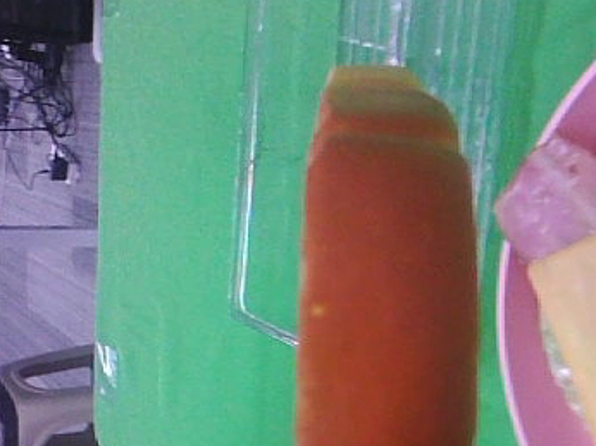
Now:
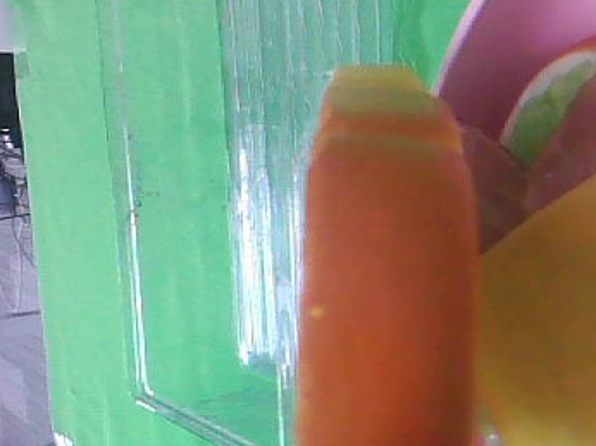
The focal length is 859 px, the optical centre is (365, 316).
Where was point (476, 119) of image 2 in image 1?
[583, 142]
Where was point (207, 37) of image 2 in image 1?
[325, 22]
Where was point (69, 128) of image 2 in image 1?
[159, 73]
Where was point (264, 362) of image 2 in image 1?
hidden
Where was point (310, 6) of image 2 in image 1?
[433, 18]
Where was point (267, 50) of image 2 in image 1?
[385, 46]
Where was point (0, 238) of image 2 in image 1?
out of view
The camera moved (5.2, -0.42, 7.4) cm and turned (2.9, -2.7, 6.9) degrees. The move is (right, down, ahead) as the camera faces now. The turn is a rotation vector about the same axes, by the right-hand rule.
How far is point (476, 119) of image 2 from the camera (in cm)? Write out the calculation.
In image 1: (583, 142)
Lens distortion: small
Without the rotation = (583, 142) rotated by (-2.9, 2.7, -6.9) degrees = (604, 158)
Disparity in x = 604 - 476 = 128 px
Pixels from centre = 604 - 365 = 239 px
Depth = (focal length · move right - pixels from centre · move ahead) / disparity = (859 · 5.2 - 239 · 7.4) / 128 = (4466.8 - 1768.6) / 128 = 2698.2 / 128 = 21.1 cm
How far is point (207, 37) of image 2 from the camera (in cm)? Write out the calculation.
In image 1: (325, 22)
Lens distortion: small
Without the rotation = (325, 22) rotated by (-2.9, 2.7, -6.9) degrees = (334, 75)
Disparity in x = 334 - 207 = 127 px
Pixels from centre = 334 - 365 = -31 px
Depth = (focal length · move right - pixels from centre · move ahead) / disparity = (859 · 5.2 - (-31) · 7.4) / 127 = (4466.8 - (-229.4)) / 127 = 4696.2 / 127 = 37.0 cm
